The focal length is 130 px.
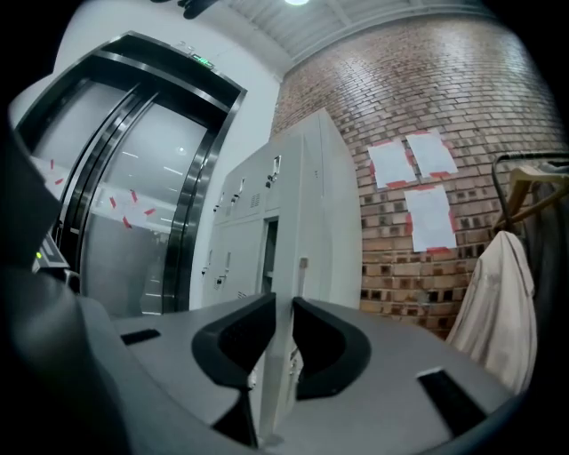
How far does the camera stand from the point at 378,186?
2.106 ft

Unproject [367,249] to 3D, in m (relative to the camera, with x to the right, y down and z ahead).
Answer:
(0.423, 0.121, 0.618)

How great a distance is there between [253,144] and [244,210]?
1.156m

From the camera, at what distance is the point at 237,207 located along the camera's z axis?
28.42 inches

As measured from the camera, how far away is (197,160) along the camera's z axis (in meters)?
1.088

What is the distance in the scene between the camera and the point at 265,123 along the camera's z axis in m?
1.622

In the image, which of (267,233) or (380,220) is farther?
(380,220)

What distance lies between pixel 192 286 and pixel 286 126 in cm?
190.7

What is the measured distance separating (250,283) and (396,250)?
0.674 meters

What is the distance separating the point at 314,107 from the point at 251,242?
1619 millimetres

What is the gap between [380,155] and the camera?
0.658 metres

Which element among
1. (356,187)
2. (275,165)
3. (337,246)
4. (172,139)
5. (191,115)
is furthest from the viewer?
(191,115)

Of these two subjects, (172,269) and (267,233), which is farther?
(172,269)

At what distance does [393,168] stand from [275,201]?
0.685 meters

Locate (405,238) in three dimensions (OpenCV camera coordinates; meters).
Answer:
(0.566, 0.060, 0.502)

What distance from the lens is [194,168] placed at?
106.2cm

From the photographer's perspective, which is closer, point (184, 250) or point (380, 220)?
point (380, 220)

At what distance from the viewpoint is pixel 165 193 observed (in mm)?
871

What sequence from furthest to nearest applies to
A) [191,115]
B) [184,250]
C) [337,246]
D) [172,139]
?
1. [191,115]
2. [172,139]
3. [184,250]
4. [337,246]

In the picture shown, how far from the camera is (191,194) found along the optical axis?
1.031 m

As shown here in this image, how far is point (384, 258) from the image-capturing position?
21.71 inches

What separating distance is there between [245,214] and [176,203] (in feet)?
2.554

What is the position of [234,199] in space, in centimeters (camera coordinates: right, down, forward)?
(-28.6, -14.8, 72.3)
